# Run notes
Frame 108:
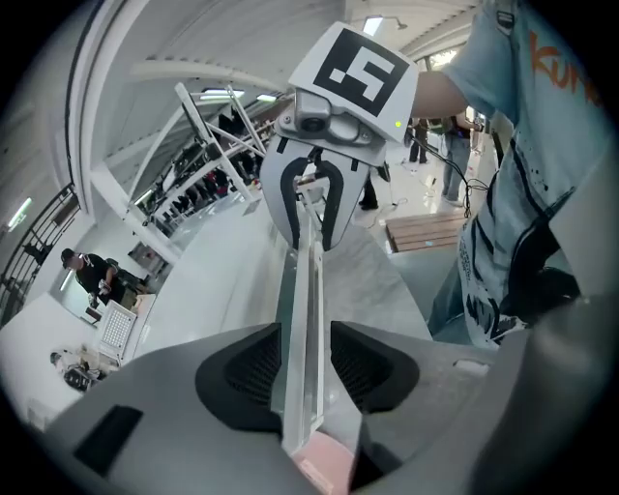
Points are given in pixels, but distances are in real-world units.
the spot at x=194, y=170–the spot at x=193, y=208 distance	146.3cm
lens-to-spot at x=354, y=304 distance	34.3cm
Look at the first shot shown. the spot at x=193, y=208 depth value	199.7cm
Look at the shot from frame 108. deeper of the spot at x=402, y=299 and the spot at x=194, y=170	The spot at x=194, y=170
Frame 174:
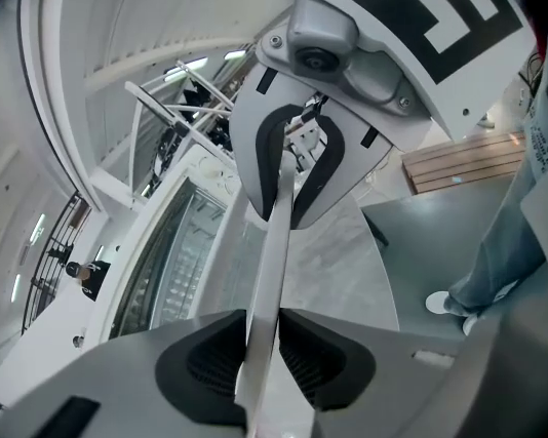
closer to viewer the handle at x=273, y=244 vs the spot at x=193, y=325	The spot at x=193, y=325
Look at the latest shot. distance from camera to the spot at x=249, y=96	8.4cm
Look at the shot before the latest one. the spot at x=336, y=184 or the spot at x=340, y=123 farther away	The spot at x=336, y=184
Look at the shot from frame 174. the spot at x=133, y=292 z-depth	15.0cm
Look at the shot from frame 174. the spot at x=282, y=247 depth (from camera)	10.6cm
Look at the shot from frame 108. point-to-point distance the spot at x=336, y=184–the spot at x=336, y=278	31.8cm
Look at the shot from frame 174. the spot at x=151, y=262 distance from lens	18.6cm
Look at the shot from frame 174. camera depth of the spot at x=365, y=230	23.7cm
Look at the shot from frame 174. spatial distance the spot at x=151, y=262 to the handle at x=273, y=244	20.3cm
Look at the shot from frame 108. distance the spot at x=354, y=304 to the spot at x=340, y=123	35.5cm
